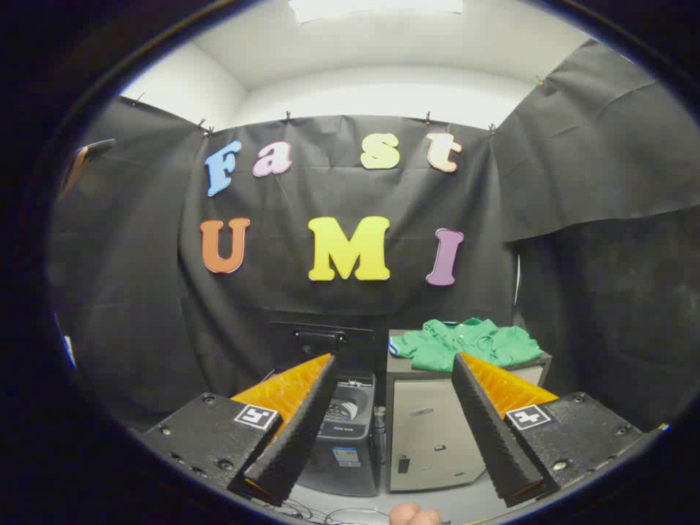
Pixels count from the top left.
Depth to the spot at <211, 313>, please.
0.747 m

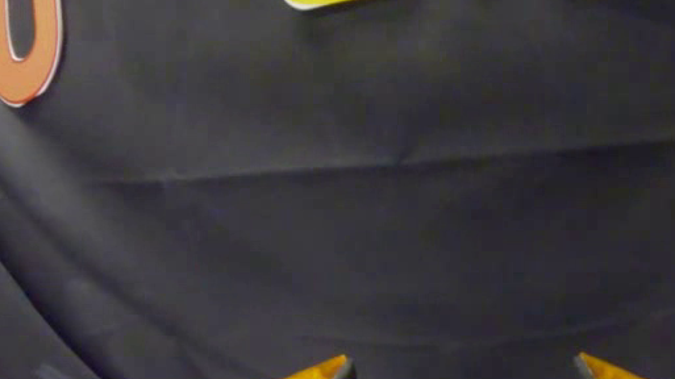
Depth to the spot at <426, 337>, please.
0.444 m

